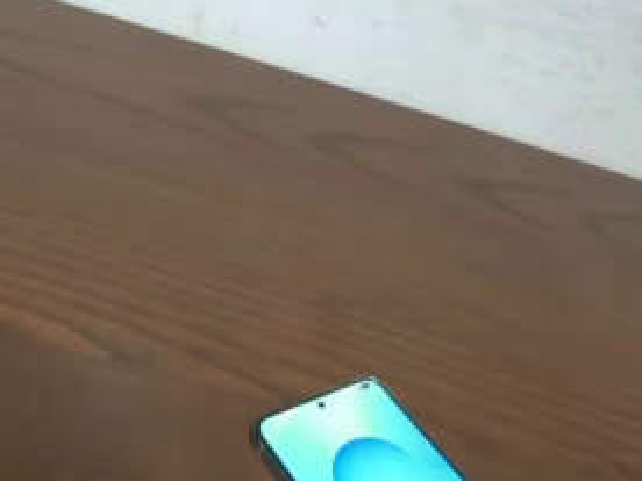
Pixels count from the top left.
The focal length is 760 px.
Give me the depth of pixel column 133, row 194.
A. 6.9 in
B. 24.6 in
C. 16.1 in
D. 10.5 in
C
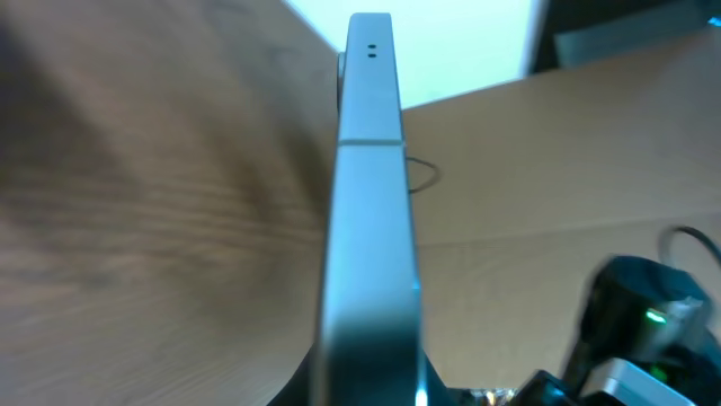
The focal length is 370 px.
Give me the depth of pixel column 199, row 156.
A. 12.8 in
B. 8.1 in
A
